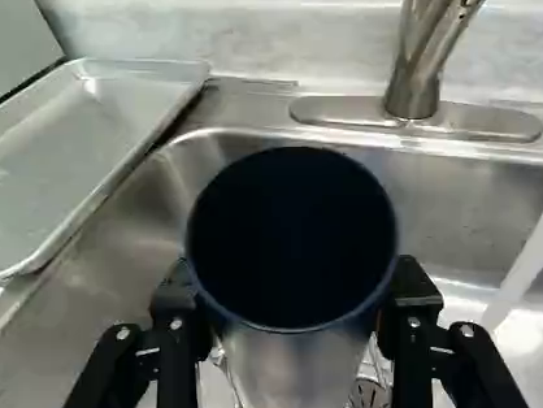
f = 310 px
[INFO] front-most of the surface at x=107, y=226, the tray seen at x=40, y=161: the surface at x=107, y=226
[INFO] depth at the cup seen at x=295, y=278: 19.5 cm
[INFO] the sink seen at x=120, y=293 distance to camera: 32.1 cm
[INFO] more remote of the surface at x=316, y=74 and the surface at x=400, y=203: the surface at x=316, y=74
